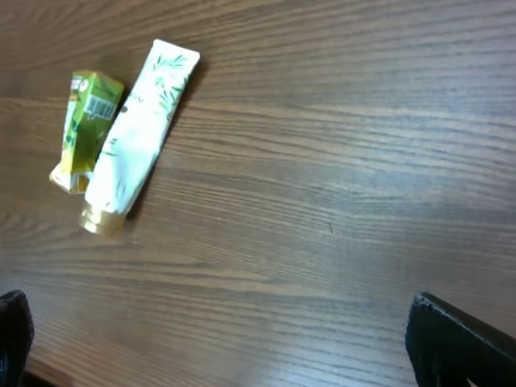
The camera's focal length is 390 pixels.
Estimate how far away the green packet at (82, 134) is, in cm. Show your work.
True span ≈ 13.1 cm
Endpoints: (65, 190), (101, 73)
Span in the image = √((101 - 65)² + (190 - 73)²) = 122 px
Depth = focal length × true span / span in the image = 390 × 13.1 / 122 = 41.9 cm
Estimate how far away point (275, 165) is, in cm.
36.9
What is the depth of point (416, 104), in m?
0.316
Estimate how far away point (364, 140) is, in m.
0.333
